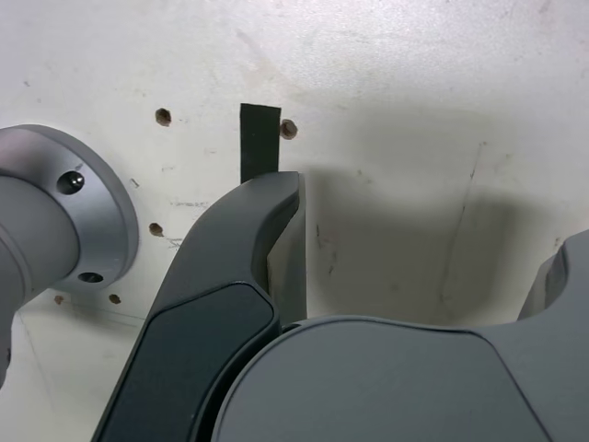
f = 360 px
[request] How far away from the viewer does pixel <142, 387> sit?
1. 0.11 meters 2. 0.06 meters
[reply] 2
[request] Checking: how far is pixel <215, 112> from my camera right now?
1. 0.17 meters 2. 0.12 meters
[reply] 1
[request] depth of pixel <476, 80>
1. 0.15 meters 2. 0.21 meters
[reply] 1
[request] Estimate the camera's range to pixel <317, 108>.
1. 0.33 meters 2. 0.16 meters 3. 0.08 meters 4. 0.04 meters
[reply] 2
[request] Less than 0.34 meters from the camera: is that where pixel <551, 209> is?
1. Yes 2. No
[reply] 1
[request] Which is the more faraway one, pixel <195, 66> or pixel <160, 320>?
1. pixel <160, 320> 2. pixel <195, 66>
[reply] 2
